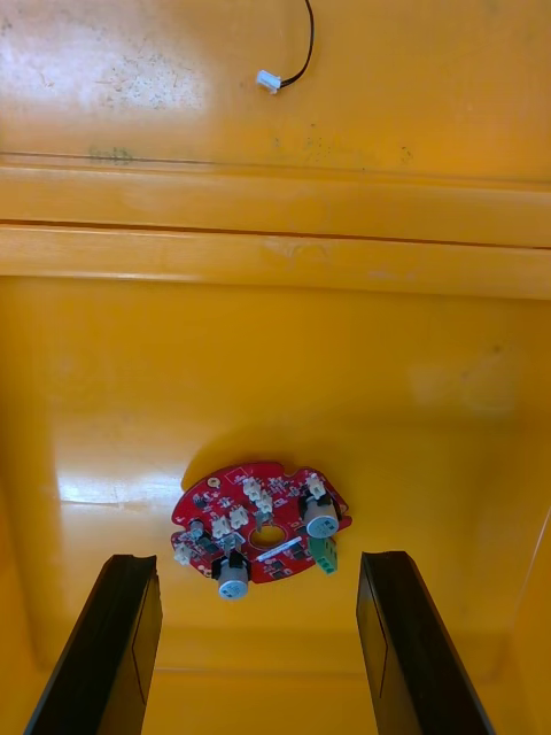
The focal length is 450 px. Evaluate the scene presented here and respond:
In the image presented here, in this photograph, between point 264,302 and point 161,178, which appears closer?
point 161,178

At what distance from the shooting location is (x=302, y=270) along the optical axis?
13.4 cm

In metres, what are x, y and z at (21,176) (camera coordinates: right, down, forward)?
(-0.068, -0.050, 0.124)

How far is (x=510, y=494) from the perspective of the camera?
0.789 feet

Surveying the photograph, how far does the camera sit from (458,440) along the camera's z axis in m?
0.228

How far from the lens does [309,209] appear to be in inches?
5.03

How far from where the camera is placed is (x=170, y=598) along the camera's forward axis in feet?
0.888

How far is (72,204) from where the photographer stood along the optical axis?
128mm

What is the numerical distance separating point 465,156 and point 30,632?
0.359 m

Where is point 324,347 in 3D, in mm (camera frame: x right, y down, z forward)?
(28, -4, 211)

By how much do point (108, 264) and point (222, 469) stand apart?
0.119m

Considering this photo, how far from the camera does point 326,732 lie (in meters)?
0.278

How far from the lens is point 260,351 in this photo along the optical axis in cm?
21.2

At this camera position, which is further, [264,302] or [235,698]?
[235,698]

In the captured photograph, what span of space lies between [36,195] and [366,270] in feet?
0.319

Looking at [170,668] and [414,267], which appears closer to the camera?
[414,267]

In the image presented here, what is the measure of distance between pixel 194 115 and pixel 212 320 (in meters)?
0.084

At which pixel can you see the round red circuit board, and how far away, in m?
(262, 531), 0.243 m
